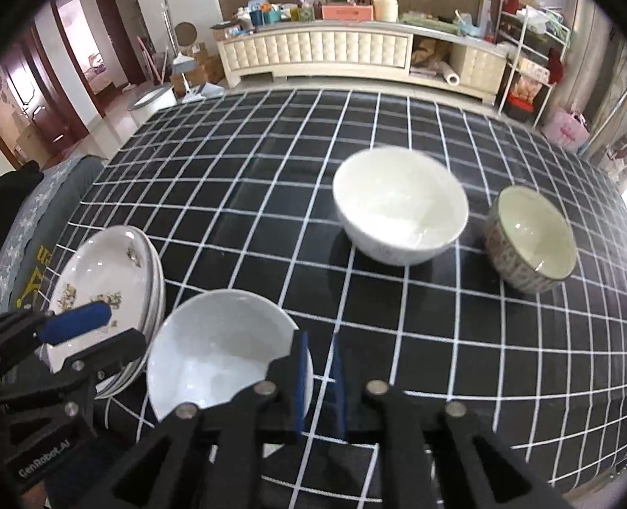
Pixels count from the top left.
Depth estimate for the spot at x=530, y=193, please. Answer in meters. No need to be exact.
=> 0.19 meters.
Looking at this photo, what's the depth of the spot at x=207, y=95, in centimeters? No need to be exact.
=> 135 centimeters.
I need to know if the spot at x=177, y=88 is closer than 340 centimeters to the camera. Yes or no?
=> Yes.
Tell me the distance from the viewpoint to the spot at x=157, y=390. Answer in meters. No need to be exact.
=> 0.14 meters.
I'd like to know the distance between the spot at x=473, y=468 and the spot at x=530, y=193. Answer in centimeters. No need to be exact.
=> 27 centimeters.
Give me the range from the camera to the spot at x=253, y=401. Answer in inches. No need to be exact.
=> 3 inches.
